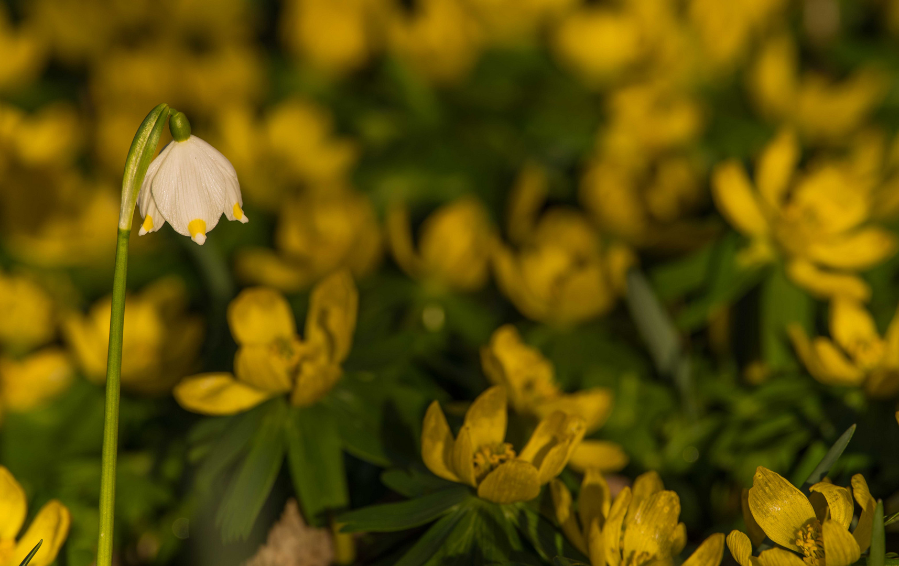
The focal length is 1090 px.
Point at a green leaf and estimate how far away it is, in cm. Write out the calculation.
Position in the image: (253, 475)
Edge pixels: (228, 541), (282, 399)
Apparent size = √((282 − 228)² + (541 − 399)²) = 152 px
Actual size ≈ 3.2 cm
Depth = focal length × actual size ÷ apparent size = 1090 × 3.2 ÷ 152 = 22.9 cm
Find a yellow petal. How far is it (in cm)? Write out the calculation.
Position in the image: (217, 394)
Edge pixels: (172, 392), (271, 396)
Apparent size = √((271 − 172)² + (396 − 392)²) = 99 px
Actual size ≈ 2.1 cm
Depth = focal length × actual size ÷ apparent size = 1090 × 2.1 ÷ 99 = 23.1 cm
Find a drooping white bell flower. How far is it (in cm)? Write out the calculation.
Position in the image: (189, 186)
Edge pixels: (181, 112), (194, 241)
Apparent size = √((194 − 181)² + (241 − 112)²) = 130 px
Actual size ≈ 2.3 cm
Depth = focal length × actual size ÷ apparent size = 1090 × 2.3 ÷ 130 = 19.3 cm
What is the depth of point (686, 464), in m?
0.270
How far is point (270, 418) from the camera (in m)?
0.237
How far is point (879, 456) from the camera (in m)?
0.236
